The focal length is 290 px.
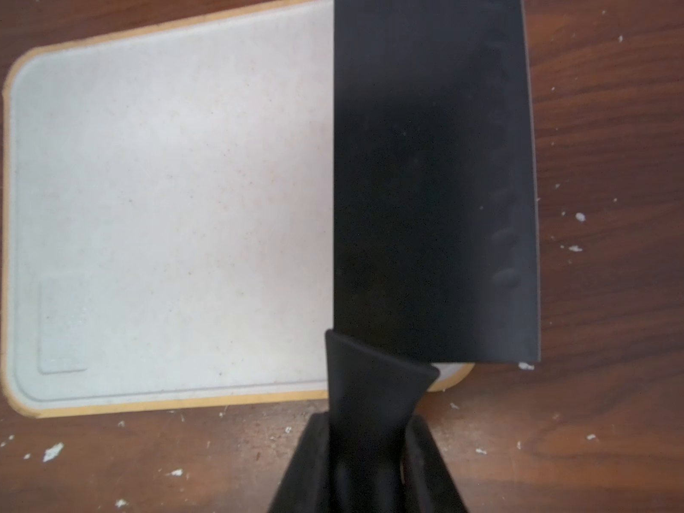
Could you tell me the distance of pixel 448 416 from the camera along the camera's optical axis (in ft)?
0.468

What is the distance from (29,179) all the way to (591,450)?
0.345m

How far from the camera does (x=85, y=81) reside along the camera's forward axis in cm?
18.8

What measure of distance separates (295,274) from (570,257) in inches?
5.59

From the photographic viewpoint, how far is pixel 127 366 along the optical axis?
0.168 m

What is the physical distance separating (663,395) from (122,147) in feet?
1.033

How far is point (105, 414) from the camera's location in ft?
0.554

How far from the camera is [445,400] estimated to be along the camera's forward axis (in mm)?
144

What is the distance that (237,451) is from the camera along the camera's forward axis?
0.156 m

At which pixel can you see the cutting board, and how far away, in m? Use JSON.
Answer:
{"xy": [164, 200], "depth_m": 0.173}

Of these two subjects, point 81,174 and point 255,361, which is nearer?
point 255,361

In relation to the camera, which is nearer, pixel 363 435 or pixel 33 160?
pixel 363 435

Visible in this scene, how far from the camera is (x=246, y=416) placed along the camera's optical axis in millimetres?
157

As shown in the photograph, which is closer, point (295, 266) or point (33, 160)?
point (295, 266)

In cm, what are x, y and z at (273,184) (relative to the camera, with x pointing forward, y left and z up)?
(16.4, 3.8, 3.8)

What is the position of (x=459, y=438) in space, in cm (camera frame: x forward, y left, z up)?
(14.1, -5.9, -8.5)

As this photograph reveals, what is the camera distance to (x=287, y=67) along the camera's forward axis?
169 millimetres

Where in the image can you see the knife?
(431, 177)

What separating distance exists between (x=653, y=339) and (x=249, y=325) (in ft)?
0.663
